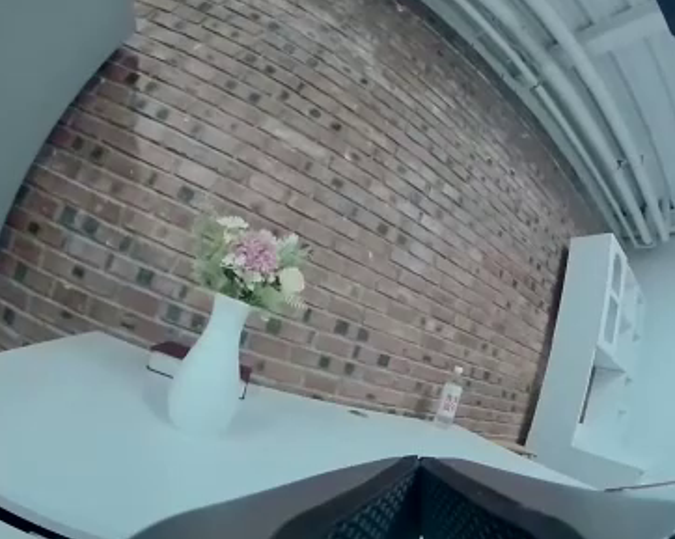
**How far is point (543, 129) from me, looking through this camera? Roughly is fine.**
Approx. 141 cm

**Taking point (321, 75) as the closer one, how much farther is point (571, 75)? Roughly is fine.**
Approx. 19 cm

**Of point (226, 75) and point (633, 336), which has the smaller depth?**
Point (226, 75)

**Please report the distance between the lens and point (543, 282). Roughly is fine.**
Approx. 126 cm

